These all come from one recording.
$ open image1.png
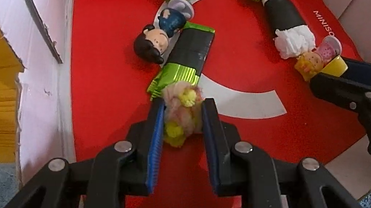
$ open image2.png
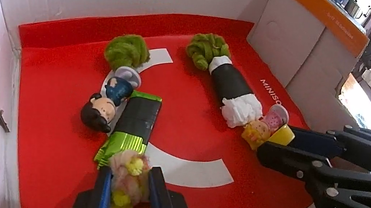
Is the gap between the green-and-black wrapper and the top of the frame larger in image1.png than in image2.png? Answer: no
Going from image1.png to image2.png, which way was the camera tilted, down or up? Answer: up
